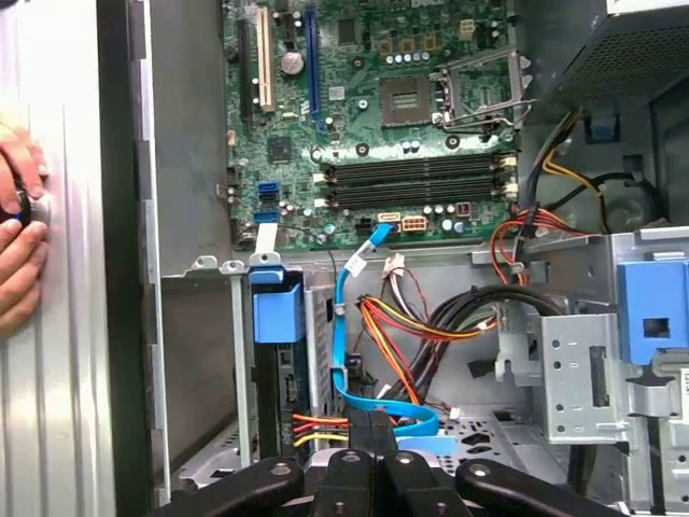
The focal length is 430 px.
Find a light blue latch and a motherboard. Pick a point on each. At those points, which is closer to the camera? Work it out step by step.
Light blue latch: at (651, 288), depth ≈ 18.7 cm
Motherboard: at (377, 112), depth ≈ 36.1 cm
Comparison: 18.7 < 36.1
Closer: light blue latch
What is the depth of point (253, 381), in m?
0.231
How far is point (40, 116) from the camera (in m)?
0.423
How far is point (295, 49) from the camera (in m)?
0.368
